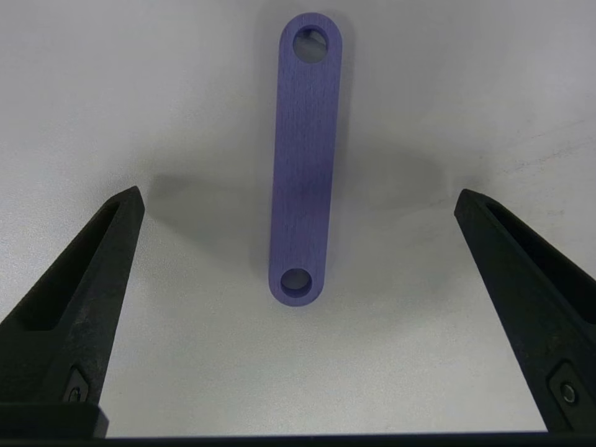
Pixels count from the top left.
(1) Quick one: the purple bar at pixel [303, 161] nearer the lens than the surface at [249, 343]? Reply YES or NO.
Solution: YES.
